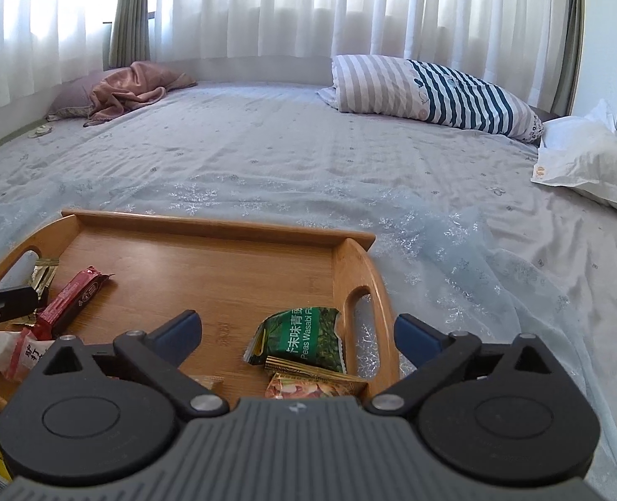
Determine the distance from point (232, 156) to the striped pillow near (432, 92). 31.7 inches
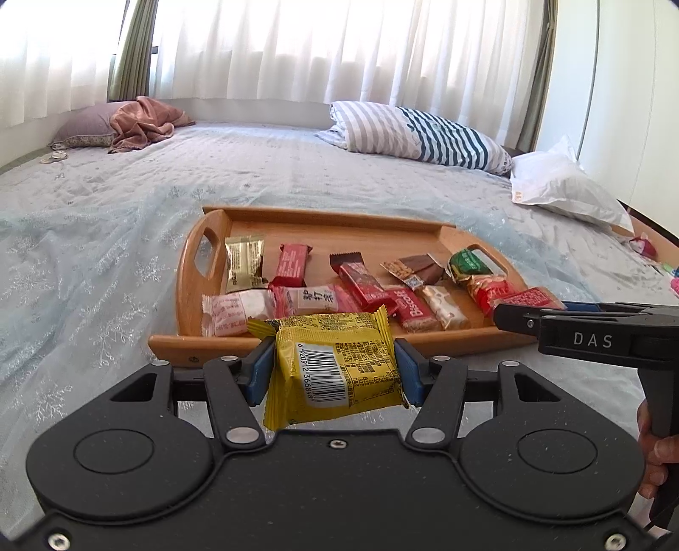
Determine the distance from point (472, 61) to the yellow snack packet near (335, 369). 76.4 inches
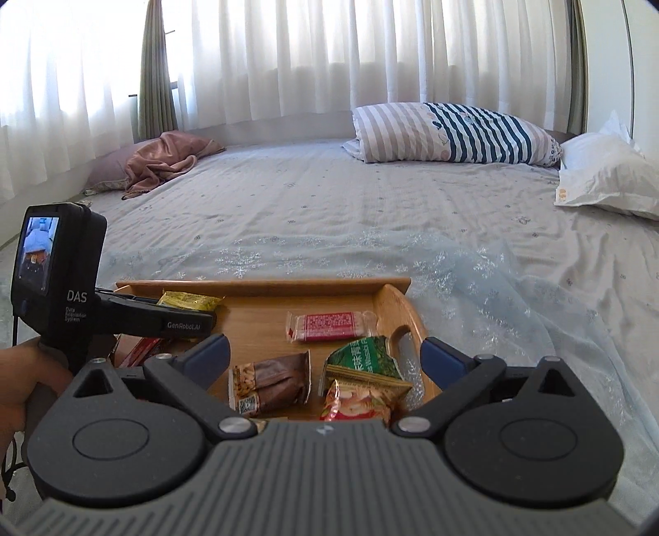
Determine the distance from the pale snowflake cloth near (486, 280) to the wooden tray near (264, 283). 9.9 inches
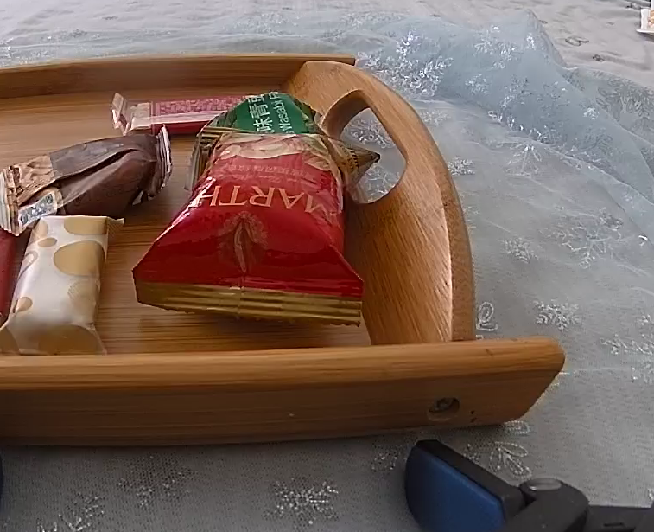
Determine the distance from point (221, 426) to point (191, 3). 21.9 inches
